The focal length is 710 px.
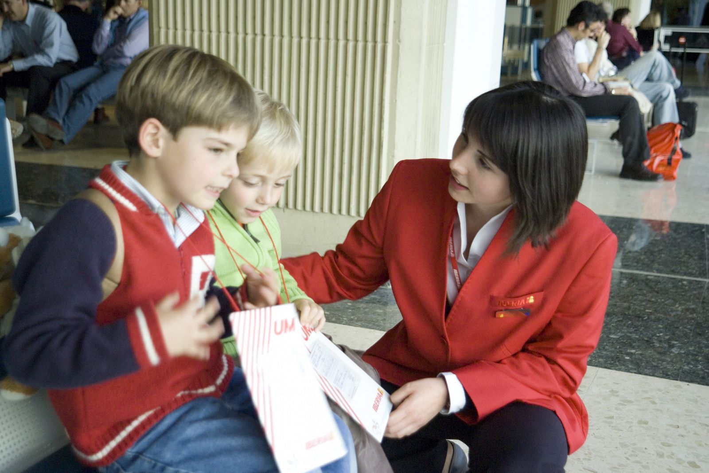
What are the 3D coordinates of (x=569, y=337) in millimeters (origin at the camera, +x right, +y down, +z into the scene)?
(486, 229, 1610)

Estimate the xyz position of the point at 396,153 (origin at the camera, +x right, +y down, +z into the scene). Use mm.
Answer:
(213, -420, 3588)

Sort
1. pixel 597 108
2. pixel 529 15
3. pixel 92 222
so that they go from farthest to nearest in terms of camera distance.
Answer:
pixel 529 15, pixel 597 108, pixel 92 222

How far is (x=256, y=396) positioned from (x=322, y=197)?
2778mm

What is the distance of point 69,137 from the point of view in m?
6.66

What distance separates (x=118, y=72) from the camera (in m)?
6.84

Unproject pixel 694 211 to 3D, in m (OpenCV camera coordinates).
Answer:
(2.44, -0.18, 5.10)

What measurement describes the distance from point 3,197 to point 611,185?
5.27 metres

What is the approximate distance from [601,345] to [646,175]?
373 cm

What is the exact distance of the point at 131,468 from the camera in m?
1.17

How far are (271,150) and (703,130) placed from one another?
29.2ft

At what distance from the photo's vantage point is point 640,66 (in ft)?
25.4

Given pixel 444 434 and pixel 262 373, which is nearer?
pixel 262 373

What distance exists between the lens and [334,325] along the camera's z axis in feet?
10.1

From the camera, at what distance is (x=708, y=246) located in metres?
4.30

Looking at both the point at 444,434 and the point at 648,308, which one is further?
the point at 648,308

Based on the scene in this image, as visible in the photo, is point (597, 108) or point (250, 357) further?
point (597, 108)

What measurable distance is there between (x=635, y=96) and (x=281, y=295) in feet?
19.0

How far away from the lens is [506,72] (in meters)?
13.4

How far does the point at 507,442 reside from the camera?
1495 millimetres

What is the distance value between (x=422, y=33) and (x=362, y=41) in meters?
0.30

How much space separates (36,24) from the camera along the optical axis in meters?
7.09

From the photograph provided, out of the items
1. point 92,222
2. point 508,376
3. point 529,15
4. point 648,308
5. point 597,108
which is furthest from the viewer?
point 529,15
